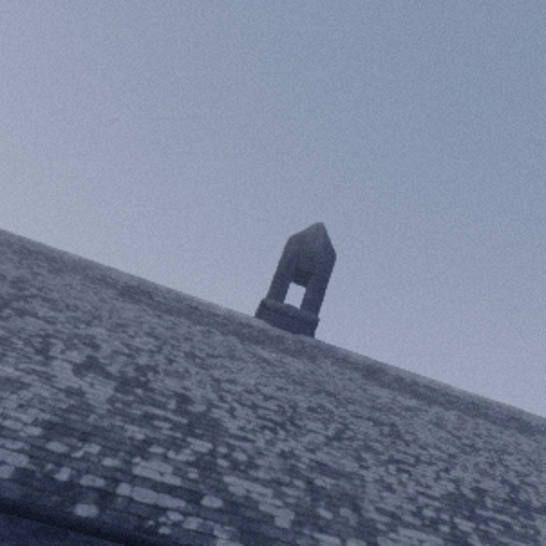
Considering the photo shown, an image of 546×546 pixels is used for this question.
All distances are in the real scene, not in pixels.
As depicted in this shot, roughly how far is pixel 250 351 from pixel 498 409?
26.2 feet

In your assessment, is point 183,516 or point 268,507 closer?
point 183,516

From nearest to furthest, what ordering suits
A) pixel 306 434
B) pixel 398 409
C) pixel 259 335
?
pixel 306 434
pixel 398 409
pixel 259 335

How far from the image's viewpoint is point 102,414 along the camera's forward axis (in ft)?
37.2

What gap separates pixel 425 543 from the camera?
10.3 metres

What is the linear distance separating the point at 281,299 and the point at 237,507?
863 cm

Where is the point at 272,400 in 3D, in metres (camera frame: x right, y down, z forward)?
(0.08, 3.09, 13.80)

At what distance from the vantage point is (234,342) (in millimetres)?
16166

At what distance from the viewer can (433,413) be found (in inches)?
620

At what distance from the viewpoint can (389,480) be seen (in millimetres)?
12007

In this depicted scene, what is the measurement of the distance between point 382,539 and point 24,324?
8.79 metres

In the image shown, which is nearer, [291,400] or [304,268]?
[291,400]

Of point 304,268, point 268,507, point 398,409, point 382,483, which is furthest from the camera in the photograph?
point 304,268

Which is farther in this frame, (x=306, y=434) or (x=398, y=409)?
(x=398, y=409)

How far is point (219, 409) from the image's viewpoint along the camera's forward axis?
12.7 m

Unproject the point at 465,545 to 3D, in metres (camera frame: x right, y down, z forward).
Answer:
(3.79, 5.38, 10.54)

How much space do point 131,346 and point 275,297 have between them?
16.9 ft

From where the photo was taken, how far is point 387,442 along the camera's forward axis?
13.5 m

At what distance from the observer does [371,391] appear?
15969mm

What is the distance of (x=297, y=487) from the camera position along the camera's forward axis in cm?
1093

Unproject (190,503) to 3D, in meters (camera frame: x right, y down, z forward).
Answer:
(-1.28, 3.87, 9.78)

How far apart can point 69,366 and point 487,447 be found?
34.2 feet

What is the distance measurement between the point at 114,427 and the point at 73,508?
2129 mm
